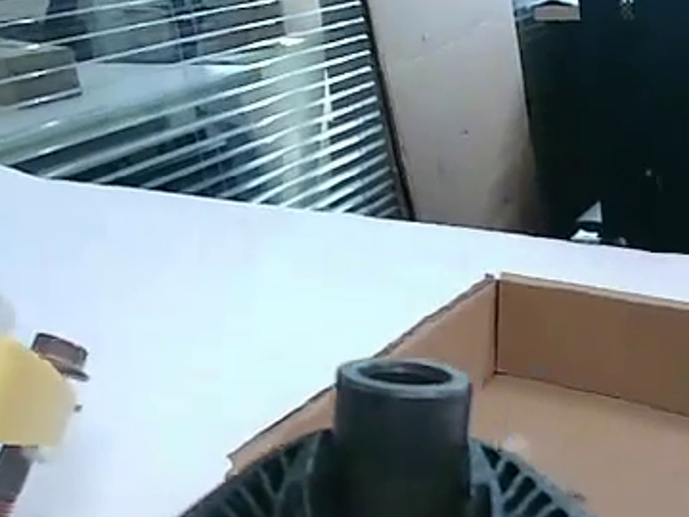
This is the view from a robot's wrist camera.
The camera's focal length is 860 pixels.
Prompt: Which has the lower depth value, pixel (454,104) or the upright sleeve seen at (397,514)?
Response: The upright sleeve seen at (397,514) is nearer.

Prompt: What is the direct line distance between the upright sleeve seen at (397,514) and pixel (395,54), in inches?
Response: roughly 40.8 in

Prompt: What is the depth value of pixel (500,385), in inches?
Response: It's about 12.7 in away.

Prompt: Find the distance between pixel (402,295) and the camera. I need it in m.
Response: About 0.425 m from the camera.

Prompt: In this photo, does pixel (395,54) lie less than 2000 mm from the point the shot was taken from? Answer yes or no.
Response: yes

